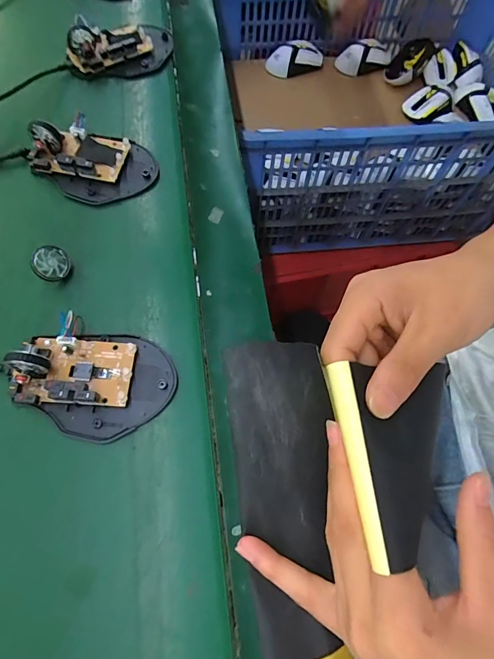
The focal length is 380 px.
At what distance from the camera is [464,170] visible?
2.236 feet

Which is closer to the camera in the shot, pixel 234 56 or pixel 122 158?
pixel 122 158

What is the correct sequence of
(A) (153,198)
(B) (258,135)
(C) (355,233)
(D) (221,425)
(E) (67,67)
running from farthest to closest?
(C) (355,233)
(B) (258,135)
(E) (67,67)
(A) (153,198)
(D) (221,425)

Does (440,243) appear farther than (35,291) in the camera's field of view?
Yes

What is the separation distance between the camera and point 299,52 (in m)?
0.77

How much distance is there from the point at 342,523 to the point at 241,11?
2.981 feet

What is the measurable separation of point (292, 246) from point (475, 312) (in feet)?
2.11

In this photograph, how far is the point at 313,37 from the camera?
80.7 cm

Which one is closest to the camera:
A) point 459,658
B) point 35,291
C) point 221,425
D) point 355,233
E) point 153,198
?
point 459,658

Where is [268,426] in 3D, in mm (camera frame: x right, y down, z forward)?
(14, 64, 249)

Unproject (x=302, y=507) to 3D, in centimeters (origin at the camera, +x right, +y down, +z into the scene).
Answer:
(3.4, 11.1, 23.2)

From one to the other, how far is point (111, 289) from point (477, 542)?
0.28 m

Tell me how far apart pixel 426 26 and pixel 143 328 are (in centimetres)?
96.8

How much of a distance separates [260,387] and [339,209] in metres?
0.58

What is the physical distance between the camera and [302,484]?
0.24m

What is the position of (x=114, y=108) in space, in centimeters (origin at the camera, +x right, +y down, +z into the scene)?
(-12.8, -21.3, 37.2)

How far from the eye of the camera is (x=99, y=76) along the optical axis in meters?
0.38

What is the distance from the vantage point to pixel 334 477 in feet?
0.68

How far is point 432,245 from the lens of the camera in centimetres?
85.3

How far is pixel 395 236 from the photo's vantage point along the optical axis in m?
0.85

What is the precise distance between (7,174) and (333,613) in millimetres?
405

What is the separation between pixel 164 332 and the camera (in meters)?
0.28

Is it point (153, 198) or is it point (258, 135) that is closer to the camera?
point (153, 198)
